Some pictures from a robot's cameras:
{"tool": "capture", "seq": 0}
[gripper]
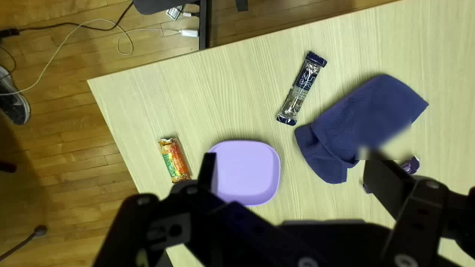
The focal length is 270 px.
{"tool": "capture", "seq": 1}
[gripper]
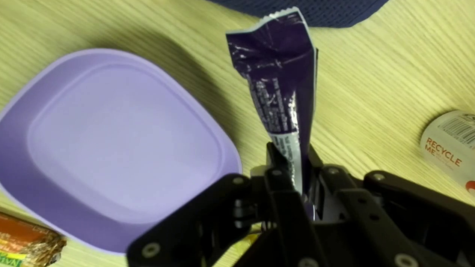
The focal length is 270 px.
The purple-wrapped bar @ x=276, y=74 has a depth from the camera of 131 mm.
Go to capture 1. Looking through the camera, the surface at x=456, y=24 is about 226 mm away.
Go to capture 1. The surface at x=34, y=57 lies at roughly 214 mm from the camera.
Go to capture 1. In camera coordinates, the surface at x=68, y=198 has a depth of 271 mm.
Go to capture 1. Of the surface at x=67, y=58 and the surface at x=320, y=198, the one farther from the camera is the surface at x=67, y=58.
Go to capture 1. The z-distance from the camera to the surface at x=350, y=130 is 266 mm.
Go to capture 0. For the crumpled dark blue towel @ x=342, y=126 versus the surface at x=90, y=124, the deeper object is the surface at x=90, y=124.
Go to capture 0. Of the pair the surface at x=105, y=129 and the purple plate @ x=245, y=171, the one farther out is the surface at x=105, y=129.
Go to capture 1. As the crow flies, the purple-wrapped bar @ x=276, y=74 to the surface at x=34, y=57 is 198 mm.
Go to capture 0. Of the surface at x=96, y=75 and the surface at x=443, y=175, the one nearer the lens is the surface at x=443, y=175.
